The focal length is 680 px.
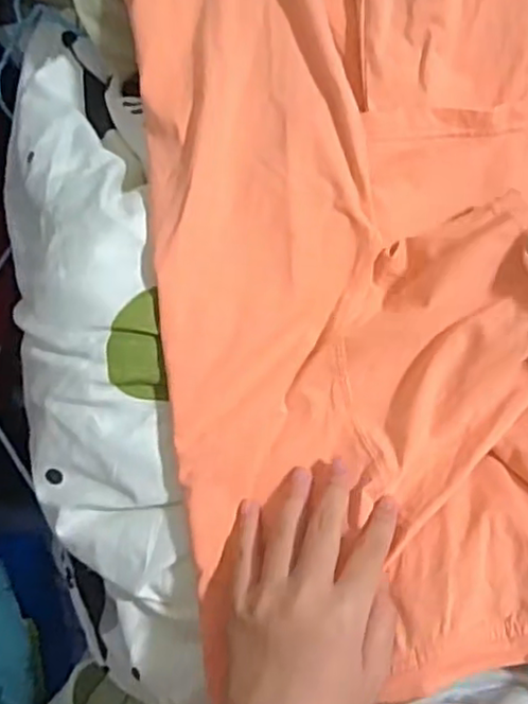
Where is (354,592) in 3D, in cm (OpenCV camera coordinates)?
(4.7, 12.0, 33.1)

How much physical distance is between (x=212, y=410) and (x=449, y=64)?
273 millimetres

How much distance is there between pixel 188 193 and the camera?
0.413 meters

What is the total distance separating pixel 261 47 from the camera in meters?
0.447

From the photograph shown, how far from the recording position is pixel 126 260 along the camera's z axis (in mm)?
414

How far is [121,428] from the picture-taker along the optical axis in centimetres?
41.5

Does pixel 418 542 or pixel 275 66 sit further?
pixel 275 66

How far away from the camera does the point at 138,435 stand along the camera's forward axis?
41.4 centimetres

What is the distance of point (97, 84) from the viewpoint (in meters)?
0.531

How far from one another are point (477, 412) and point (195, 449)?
172mm

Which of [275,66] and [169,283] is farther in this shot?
[275,66]

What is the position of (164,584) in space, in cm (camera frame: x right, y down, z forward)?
(-5.5, 13.9, 41.1)

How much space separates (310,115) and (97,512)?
0.278 m

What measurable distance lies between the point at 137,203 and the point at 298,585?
24.8 centimetres

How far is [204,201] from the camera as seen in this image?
1.356ft

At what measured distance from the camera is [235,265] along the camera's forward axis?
41.0 centimetres

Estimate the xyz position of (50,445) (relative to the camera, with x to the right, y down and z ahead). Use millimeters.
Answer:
(-125, 58, 437)

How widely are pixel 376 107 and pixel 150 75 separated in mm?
144

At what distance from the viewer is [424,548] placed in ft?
1.223

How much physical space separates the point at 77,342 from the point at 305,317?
0.433 feet
